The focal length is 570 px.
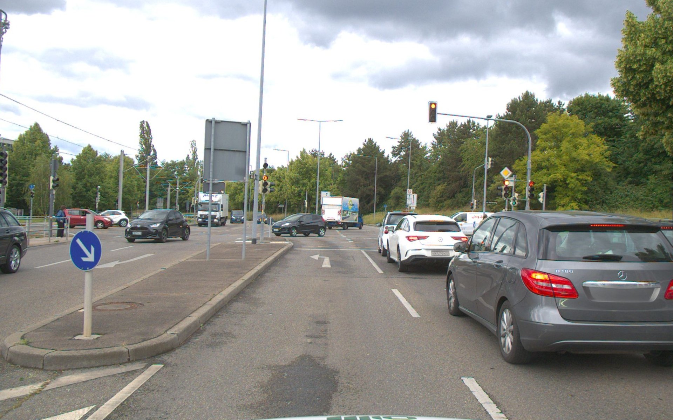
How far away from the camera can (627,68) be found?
15.6 metres

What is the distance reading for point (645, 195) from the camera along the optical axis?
209 feet

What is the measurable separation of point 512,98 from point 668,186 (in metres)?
21.8

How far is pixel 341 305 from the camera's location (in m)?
9.16

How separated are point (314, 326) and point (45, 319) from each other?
371 centimetres

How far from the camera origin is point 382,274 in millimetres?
13769

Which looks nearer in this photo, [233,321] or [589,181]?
[233,321]

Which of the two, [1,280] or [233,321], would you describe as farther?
[1,280]

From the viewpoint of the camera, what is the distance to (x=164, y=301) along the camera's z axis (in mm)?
8409

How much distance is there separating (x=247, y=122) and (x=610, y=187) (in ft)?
199

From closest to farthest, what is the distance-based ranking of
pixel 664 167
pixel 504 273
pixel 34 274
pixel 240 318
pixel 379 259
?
pixel 504 273 < pixel 240 318 < pixel 34 274 < pixel 379 259 < pixel 664 167

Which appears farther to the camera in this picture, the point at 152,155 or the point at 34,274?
the point at 152,155

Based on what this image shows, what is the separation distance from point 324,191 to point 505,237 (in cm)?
6631

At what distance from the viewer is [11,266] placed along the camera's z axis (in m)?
13.0

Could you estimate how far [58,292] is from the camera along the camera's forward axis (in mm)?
10048

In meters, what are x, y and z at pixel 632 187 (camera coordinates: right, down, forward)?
(33.77, -2.15, 65.88)

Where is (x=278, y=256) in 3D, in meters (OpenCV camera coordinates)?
(-1.98, 1.45, 17.46)

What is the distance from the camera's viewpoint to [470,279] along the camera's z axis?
7624mm

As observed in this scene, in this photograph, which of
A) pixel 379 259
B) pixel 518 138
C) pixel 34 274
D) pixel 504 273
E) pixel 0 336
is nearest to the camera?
pixel 504 273

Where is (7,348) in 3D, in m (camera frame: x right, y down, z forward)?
(-3.34, 1.35, 5.65)

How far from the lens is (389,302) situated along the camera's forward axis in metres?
9.62

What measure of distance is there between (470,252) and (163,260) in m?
11.5

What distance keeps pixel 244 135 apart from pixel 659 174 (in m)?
61.8
